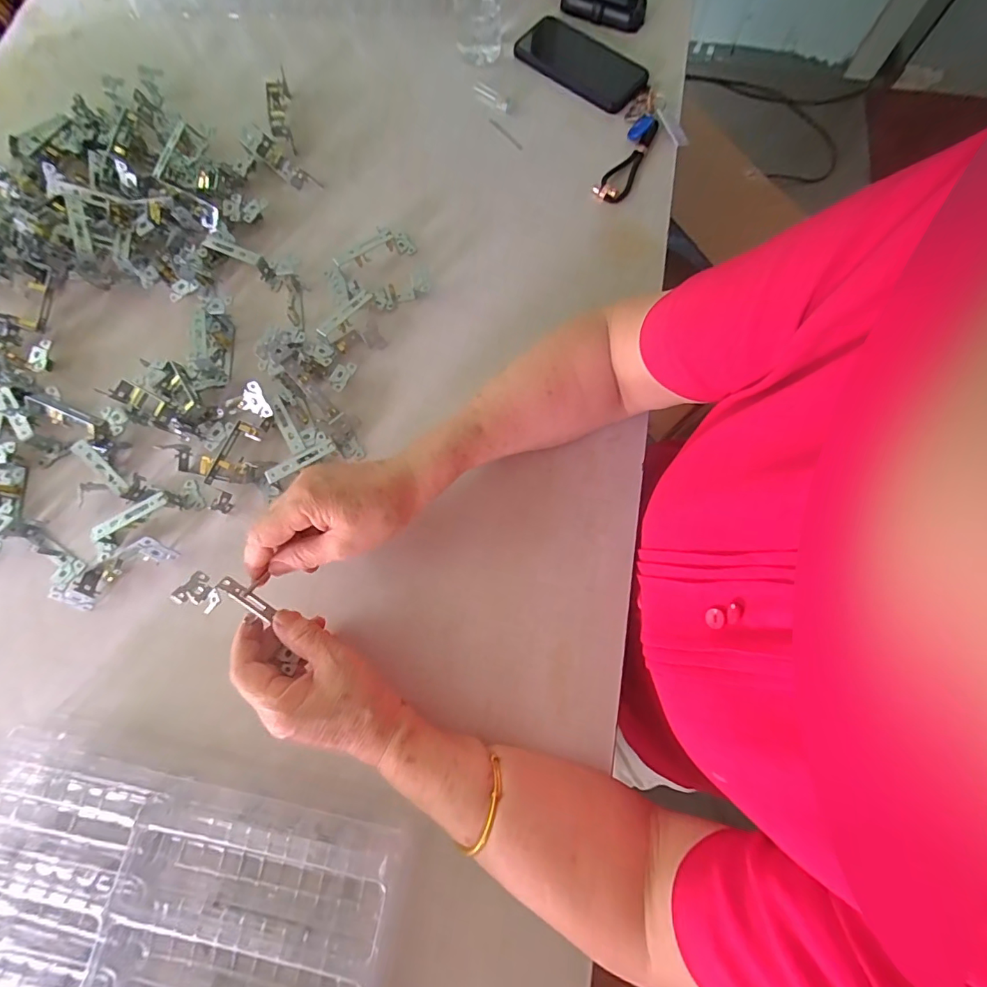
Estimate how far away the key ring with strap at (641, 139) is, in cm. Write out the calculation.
Edge pixels: (592, 192), (675, 118)
Physical size ≈ 13.3 cm
Size in pixels = √((675 - 592)² + (192 - 118)²) = 111 px
Focal length ≈ 440 px
Distance = focal length × physical size / size in pixels = 440 × 13.3 / 111 = 52.7 cm
